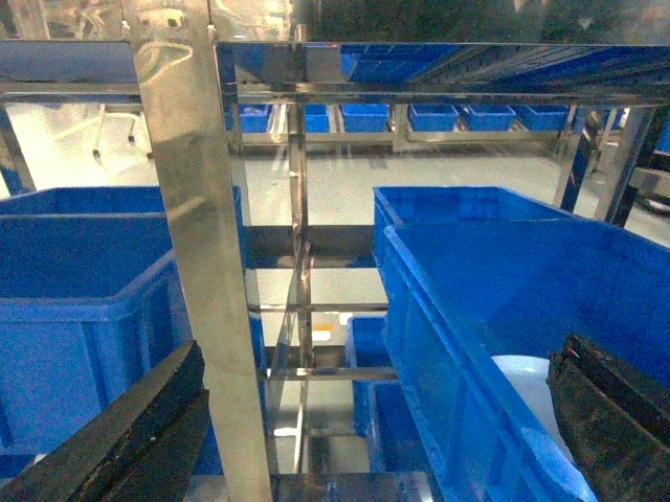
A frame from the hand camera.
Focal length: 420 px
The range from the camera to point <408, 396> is 19.2 inches.
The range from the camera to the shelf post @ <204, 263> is 9.1 inches.
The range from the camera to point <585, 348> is 3.6 inches.
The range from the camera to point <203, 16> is 6.8 inches.
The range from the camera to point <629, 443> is 2.9 inches.
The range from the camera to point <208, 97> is 7.4 inches.
